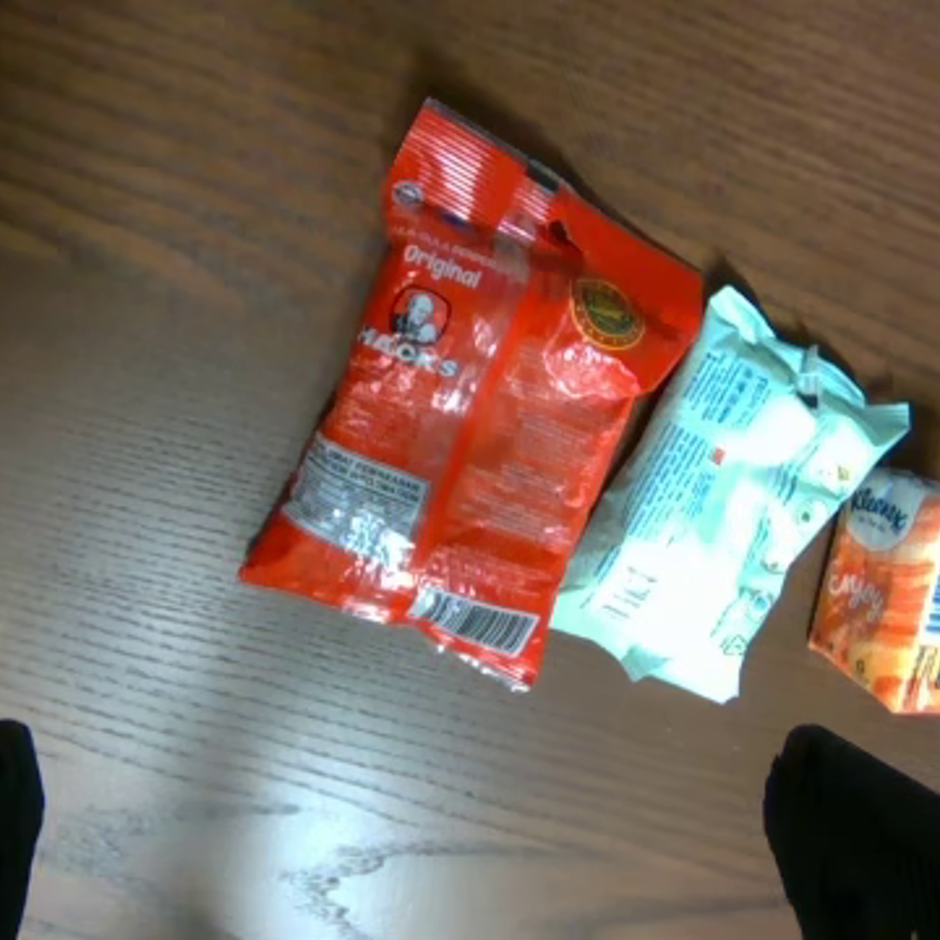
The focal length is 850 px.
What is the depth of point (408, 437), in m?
0.27
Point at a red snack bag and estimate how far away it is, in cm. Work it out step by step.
Position in the image: (533, 312)
Endpoints: (399, 623), (567, 187)
Apparent size = sqrt((567 - 399)^2 + (623 - 187)^2) = 467 px
Real size: about 15.0 cm
Depth = focal length * real size / apparent size = 850 * 15.0 / 467 = 27.3 cm
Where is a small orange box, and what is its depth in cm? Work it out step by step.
Position in the image: (923, 533)
Endpoints: (872, 693), (938, 484)
Apparent size = sqrt((938 - 872)^2 + (693 - 484)^2) = 219 px
Real size: about 7.4 cm
Depth = focal length * real size / apparent size = 850 * 7.4 / 219 = 28.7 cm
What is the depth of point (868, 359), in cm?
30.5
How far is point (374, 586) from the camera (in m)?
0.28
